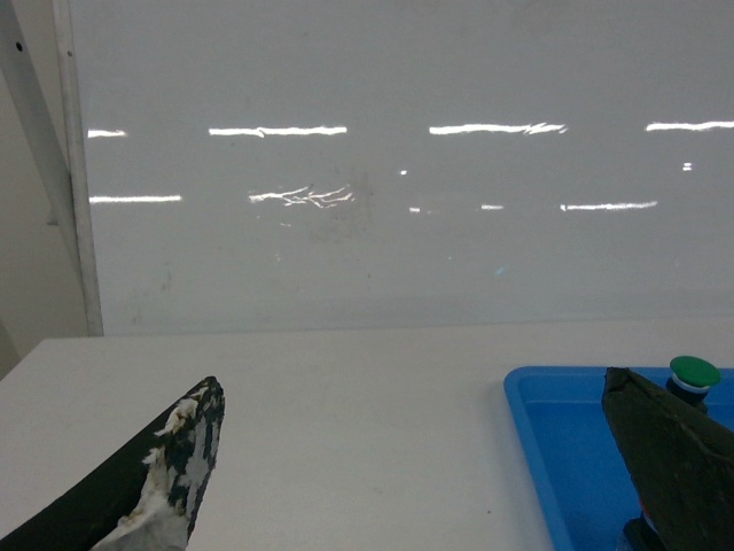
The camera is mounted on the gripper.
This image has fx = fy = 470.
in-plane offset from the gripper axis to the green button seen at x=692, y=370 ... Right: 26.5 centimetres; down: 19.7 centimetres.
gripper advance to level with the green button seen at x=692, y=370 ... 23.7 centimetres.
